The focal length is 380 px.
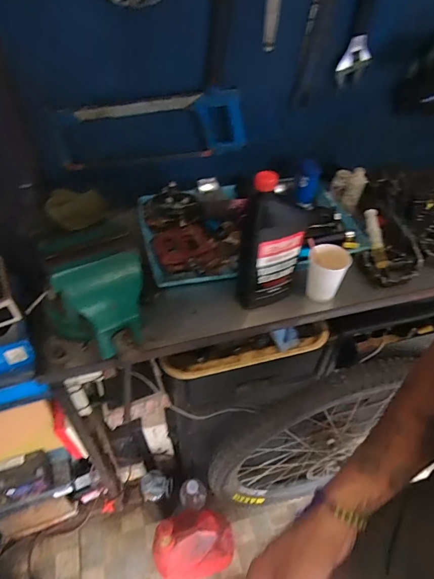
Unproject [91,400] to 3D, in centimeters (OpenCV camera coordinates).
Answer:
(-24.9, 22.0, 74.9)

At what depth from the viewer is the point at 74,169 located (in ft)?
2.558

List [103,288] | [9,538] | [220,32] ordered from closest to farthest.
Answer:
[103,288] < [220,32] < [9,538]

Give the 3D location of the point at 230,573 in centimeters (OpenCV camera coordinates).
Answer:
(4.1, 87.8, 116.7)

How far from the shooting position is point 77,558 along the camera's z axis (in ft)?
3.845

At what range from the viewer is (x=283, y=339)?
2.591ft

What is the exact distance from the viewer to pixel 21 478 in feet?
3.172

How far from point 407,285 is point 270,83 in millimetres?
491

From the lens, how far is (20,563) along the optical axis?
1.159 m

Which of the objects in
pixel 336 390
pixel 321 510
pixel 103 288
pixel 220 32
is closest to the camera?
pixel 321 510

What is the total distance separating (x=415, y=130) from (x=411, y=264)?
426mm

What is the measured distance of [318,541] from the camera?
1.198 ft

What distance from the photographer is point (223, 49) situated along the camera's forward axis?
661 mm

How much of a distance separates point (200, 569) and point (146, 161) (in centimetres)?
107.3

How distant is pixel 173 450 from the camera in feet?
3.948

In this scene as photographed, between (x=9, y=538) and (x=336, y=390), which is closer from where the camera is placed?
(x=336, y=390)

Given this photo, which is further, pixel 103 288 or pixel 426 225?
pixel 426 225

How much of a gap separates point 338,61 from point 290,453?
0.950m

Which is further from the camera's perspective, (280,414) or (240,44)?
(280,414)

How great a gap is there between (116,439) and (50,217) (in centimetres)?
64.7

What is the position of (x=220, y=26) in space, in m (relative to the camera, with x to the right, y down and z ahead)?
(0.006, -0.435, 0.625)

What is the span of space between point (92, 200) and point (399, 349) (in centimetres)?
73.8

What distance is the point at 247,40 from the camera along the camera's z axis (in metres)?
0.683
